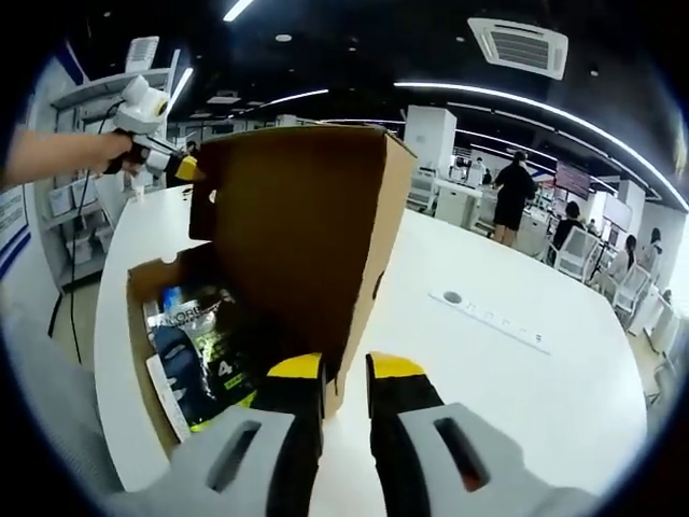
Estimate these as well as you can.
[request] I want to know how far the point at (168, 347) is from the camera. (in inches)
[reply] The camera is 6.3 in from the point at (168, 347).
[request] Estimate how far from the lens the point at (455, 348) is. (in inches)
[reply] Maybe 11.6 in.
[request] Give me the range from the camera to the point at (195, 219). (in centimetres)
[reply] Looks like 28.5 cm.
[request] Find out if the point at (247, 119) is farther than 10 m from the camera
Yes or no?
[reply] no
